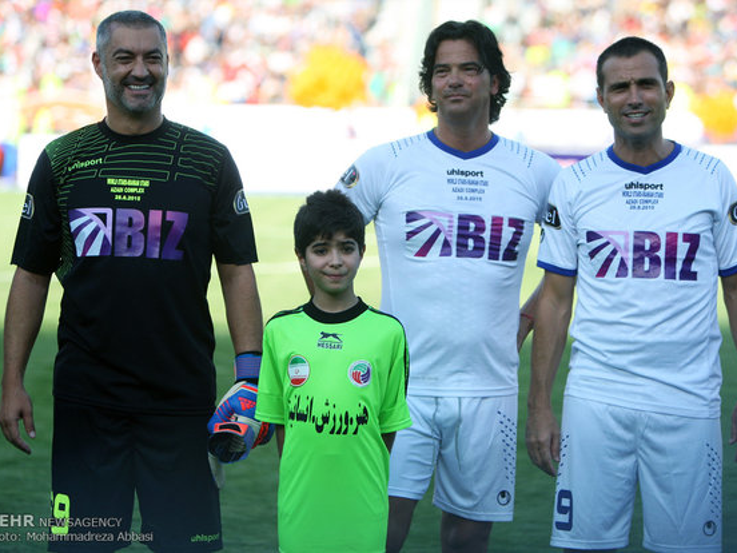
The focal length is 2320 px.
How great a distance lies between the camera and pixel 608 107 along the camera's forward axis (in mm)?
8533

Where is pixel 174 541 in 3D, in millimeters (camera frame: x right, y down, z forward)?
(-671, 915, 8013)

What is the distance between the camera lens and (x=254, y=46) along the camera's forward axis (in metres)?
64.4

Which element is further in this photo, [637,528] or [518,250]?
[637,528]

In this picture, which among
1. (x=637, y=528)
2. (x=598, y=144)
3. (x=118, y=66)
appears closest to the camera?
(x=118, y=66)

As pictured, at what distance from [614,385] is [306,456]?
1.50 m

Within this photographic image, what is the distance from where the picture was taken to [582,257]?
335 inches

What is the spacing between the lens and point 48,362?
794 inches

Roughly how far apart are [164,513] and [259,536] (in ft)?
13.1

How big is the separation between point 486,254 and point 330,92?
42672 mm

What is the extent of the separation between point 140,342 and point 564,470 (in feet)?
5.45

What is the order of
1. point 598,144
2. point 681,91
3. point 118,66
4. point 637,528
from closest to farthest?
1. point 118,66
2. point 637,528
3. point 598,144
4. point 681,91

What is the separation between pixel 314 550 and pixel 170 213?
4.48ft

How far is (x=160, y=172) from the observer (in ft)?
26.1

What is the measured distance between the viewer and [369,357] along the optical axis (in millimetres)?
7406

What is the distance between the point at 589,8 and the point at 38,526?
57.5 meters

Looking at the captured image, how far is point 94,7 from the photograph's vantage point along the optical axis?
219 feet

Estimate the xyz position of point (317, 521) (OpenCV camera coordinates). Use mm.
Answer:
(-160, 764, 7232)

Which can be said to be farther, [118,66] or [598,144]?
[598,144]

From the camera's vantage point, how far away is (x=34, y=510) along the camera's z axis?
12.5 metres

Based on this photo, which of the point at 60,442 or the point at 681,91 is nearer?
the point at 60,442

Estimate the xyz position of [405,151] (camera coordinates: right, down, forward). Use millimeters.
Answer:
(152, -517, 9601)

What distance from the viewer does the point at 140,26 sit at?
316 inches
